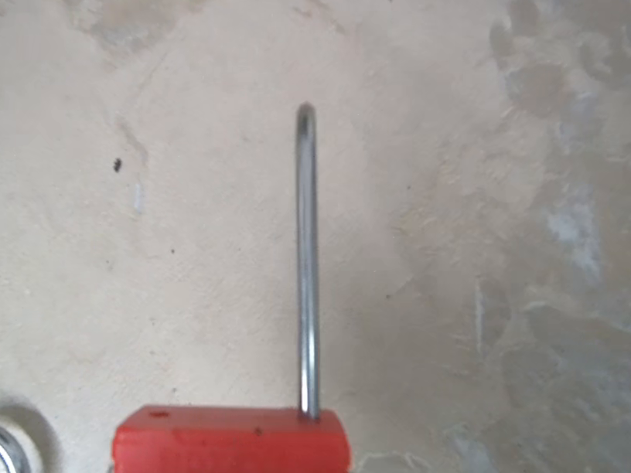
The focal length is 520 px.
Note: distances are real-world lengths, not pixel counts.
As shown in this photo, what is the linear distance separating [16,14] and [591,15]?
202 millimetres

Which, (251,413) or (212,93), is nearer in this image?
(251,413)

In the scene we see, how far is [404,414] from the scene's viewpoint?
0.546 ft

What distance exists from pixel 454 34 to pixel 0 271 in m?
0.17

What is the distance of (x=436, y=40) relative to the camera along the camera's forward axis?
0.18 meters

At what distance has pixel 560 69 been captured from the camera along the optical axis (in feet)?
0.61

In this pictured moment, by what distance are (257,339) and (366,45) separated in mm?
100

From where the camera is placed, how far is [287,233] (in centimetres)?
17.2

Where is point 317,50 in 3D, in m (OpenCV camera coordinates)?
(-0.001, -0.061, 0.182)

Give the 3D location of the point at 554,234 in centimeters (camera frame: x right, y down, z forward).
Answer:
(7.2, -0.1, 17.7)

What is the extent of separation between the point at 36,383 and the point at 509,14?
196 millimetres

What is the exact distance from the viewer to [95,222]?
0.17 meters

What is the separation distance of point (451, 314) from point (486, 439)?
0.04 metres

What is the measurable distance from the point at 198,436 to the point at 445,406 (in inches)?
4.04

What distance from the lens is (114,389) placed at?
0.16 meters

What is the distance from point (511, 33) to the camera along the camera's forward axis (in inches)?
7.35

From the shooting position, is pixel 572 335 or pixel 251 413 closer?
pixel 251 413

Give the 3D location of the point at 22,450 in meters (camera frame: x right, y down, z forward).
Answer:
(-0.091, 0.062, 0.150)

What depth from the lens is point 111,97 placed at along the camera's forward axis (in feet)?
0.58

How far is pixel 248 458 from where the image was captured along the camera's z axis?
0.274 ft

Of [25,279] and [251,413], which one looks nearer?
[251,413]
